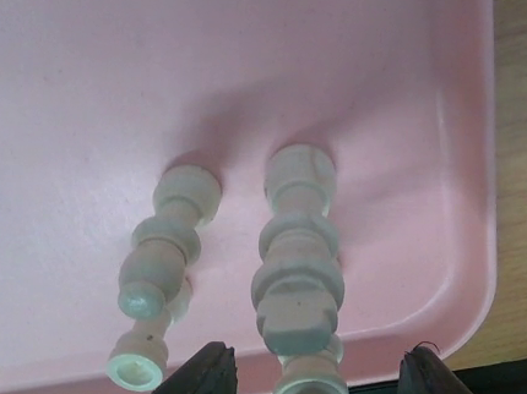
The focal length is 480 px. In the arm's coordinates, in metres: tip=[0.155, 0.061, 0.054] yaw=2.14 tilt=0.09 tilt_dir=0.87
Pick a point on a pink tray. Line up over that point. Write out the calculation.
Pink tray: pixel (106, 44)
Going straight down, the gripper lands at: (323, 372)
Gap right in the image: about -0.047 m
Gap up in the image: about 0.055 m
Image right, in the arm's axes = (cos(yaw), sin(yaw)) = (cos(2.14), sin(2.14)) = (-0.539, 0.842)
Image up, in the arm's axes = (-sin(yaw), cos(yaw)) = (-0.842, -0.539)
Move = gap right * image right + gap up * image up = -0.047 * (-0.539, 0.842) + 0.055 * (-0.842, -0.539) = (-0.021, -0.069) m
Goal = tip + move = (0.155, 0.061) + (-0.021, -0.069) = (0.134, -0.008) m
Length of the move = sqrt((-0.021)^2 + (-0.069)^2) = 0.072 m
Lined up already (within 0.02 m)? 0.072 >= 0.02, so no
